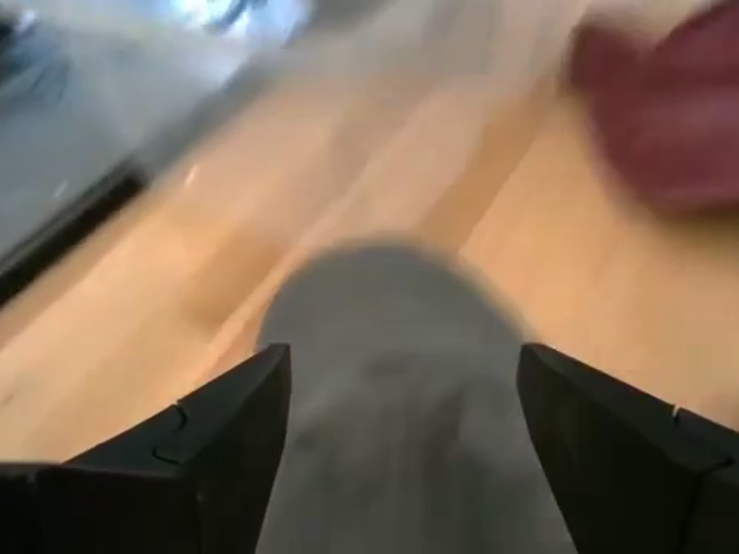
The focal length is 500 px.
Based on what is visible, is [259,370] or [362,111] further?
[362,111]

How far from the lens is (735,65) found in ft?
0.958

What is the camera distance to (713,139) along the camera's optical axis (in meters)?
0.280

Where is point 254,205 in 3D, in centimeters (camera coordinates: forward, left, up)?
(33.7, 7.9, 4.9)

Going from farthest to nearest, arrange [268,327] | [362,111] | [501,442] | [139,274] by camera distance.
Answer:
[362,111] → [139,274] → [268,327] → [501,442]

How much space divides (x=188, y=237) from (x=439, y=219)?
16.3 cm

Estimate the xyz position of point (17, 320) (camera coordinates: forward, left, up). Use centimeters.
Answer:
(29.2, 21.5, -2.7)

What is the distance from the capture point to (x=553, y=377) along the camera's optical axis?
9.1 centimetres

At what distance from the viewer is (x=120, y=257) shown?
1.043 feet

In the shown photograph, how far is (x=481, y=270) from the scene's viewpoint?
0.919ft

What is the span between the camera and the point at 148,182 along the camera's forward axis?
36.8 cm

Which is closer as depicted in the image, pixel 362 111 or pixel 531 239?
pixel 531 239

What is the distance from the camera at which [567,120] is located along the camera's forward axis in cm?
36.0

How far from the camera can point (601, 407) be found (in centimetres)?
7.8

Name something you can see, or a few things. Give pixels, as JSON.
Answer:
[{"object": "grey hat", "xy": [391, 403]}]

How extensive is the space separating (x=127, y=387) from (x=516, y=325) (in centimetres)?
20.4

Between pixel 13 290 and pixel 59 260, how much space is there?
0.033m
